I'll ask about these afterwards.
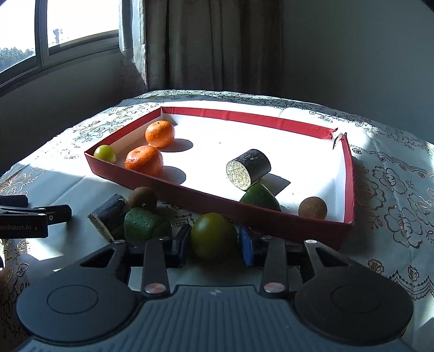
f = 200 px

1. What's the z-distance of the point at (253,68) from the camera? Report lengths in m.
Around 0.984 metres.
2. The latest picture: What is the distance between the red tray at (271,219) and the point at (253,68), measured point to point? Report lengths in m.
Somewhere around 1.072 metres.
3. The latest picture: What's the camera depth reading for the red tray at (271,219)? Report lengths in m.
I'd say 0.148 metres.
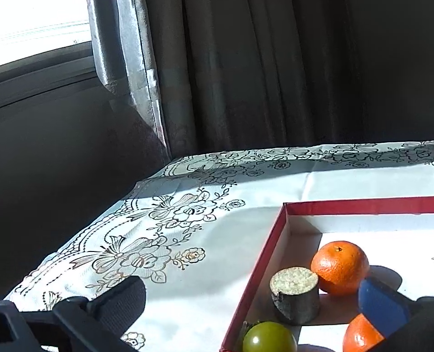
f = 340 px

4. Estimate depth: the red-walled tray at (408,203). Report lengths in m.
I'd say 0.277 metres.
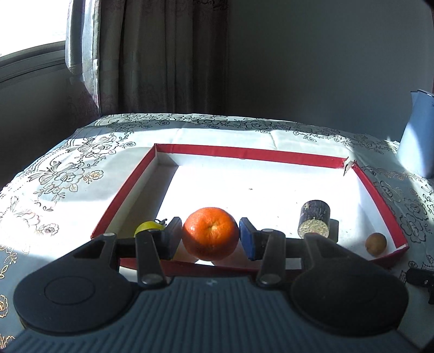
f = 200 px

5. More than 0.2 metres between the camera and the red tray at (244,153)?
Yes
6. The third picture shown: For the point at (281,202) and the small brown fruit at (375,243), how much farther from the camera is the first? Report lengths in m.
Approximately 0.087 metres.
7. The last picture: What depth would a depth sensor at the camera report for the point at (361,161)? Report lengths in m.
About 0.354 metres.
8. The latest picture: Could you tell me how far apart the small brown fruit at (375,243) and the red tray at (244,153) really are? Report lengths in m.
Just about 0.212 metres.
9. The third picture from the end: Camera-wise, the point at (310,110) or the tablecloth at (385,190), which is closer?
The tablecloth at (385,190) is the nearer one.
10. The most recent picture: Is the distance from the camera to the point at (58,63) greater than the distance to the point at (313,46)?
No
